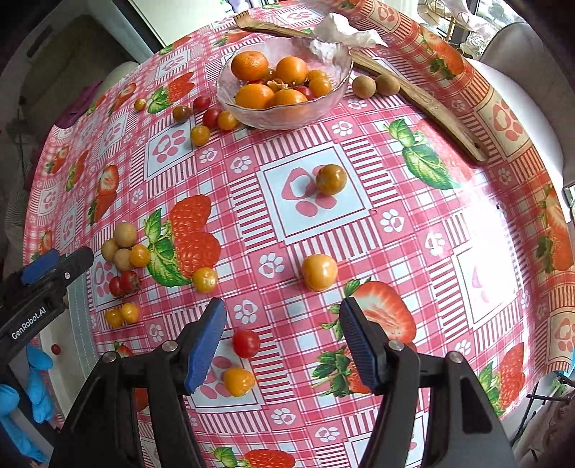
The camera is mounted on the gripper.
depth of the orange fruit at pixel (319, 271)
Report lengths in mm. 139 mm
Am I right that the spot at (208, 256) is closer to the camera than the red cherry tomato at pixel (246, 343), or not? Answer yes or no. no
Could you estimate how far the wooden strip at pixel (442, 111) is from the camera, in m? 0.150 m
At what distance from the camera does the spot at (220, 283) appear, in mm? 171 mm
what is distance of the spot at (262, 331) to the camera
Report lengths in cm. 15.7 cm
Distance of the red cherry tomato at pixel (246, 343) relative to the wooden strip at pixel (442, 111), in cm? 27.6 cm
